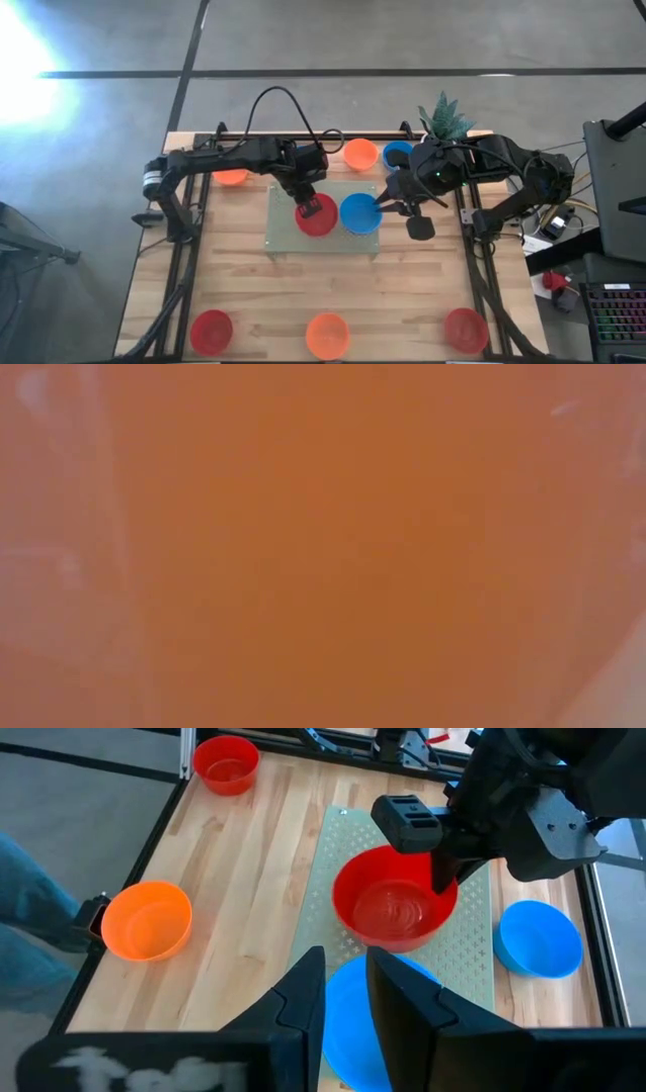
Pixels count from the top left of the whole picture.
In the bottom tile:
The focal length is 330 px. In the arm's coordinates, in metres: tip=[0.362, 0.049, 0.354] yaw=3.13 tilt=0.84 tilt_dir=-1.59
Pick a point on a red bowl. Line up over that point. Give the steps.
Red bowl: at (393, 910)
Spot straight below the gripper: (332, 1035)
Error right in the image ≈ 0.069 m
Error up in the image ≈ 0.129 m
Image right, in the arm's axes = (cos(yaw), sin(yaw)) = (cos(3.13), sin(3.13)) = (-1.000, 0.012)
Image up, in the arm's axes = (-sin(yaw), cos(yaw)) = (-0.012, -1.000)
Move = error right × image right + error up × image up = 0.069 × (-1.000, 0.012) + 0.129 × (-0.012, -1.000) = (-0.071, -0.128) m
Target = tip + move = (0.362, 0.049) + (-0.071, -0.128) = (0.291, -0.079) m
Distance to move = √((-0.071)² + (-0.128)²) = 0.146 m
Lined up before the move (within 0.02 m)? 0.146 ≥ 0.02, so no
